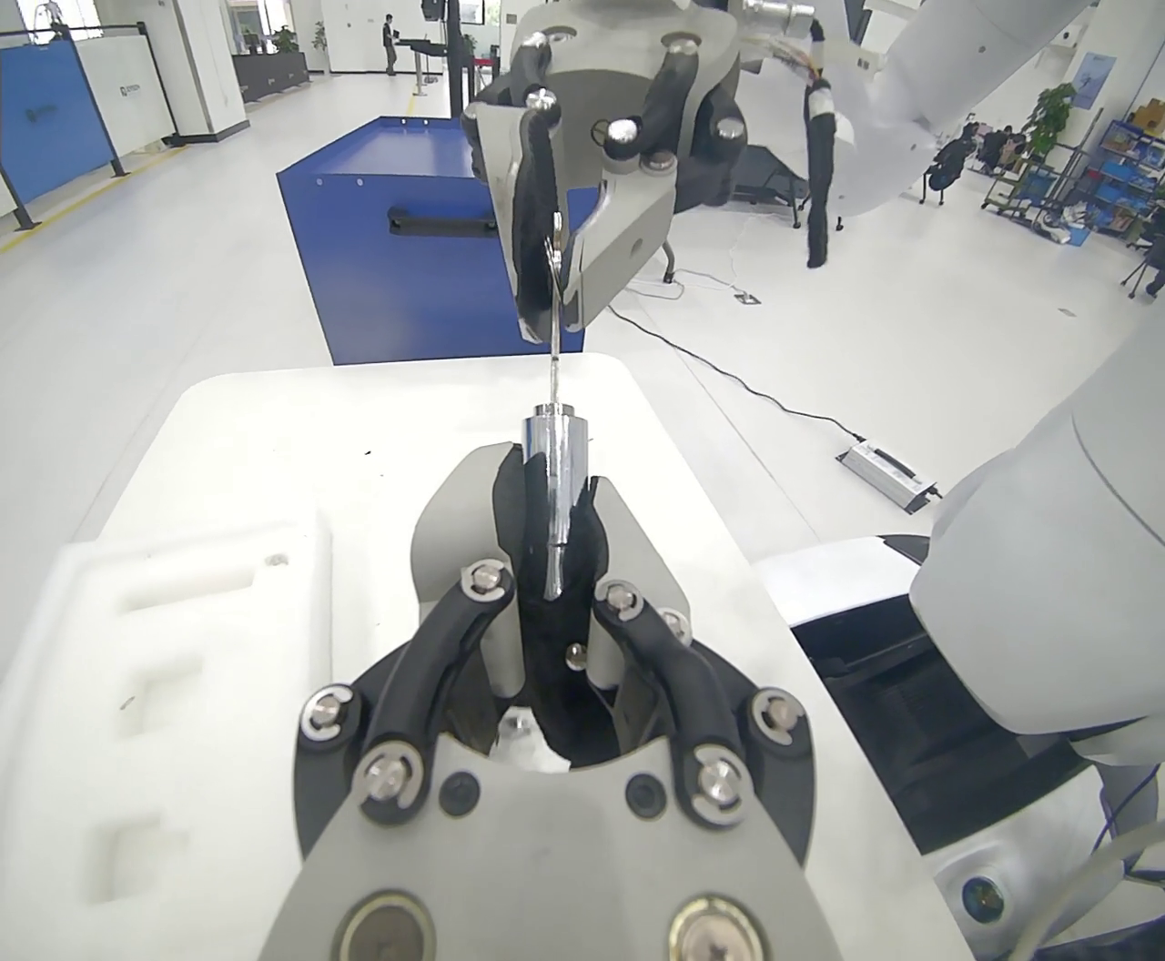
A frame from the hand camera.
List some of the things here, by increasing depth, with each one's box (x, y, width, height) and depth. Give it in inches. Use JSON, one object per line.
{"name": "white foam tray", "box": [0, 517, 330, 444], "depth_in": 10.5}
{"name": "blue metal cabinet", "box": [278, 117, 269, 247], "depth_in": 22.9}
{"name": "silver power adapter", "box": [837, 440, 100, 74], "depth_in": 52.4}
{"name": "green potted plant", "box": [271, 25, 28, 28], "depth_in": 189.0}

